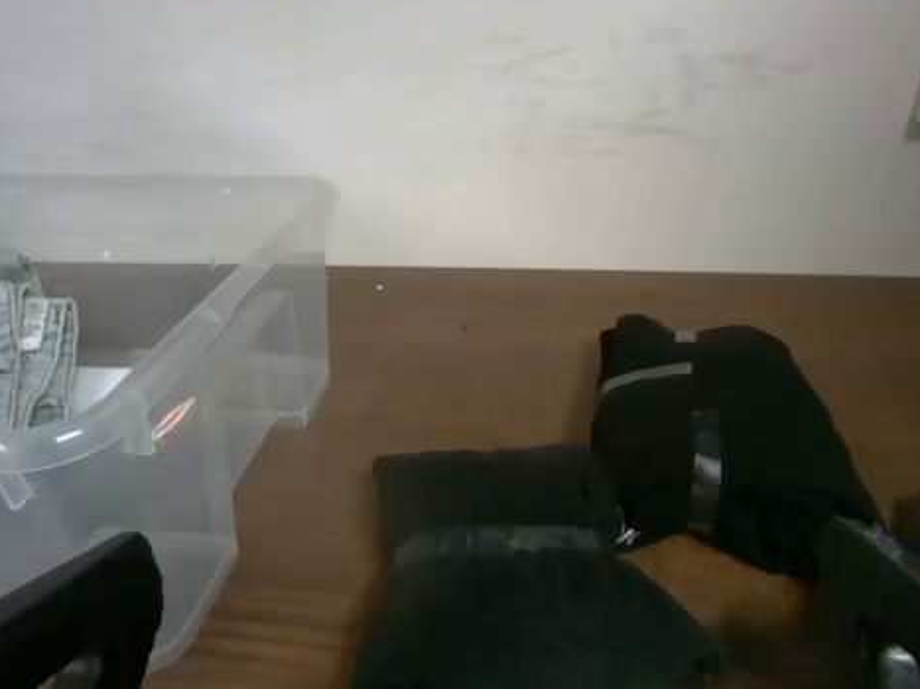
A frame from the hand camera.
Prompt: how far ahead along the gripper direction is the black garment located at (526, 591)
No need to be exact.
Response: 5 in

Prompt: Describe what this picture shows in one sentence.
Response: Two black folded fabric bundles with bands around them lie on a brown wooden surface beside a clear plastic bin holding folded denim, with a pale wall behind.

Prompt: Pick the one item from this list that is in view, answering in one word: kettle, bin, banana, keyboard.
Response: Bin

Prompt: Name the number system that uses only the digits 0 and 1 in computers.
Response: The binary system

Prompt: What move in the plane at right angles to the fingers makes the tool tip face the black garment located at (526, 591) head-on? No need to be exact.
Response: right: 1 in, down: 5 in

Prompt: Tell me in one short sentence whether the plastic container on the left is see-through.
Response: Yes, the plastic container is see-through.

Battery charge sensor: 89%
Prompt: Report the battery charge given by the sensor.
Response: 89%

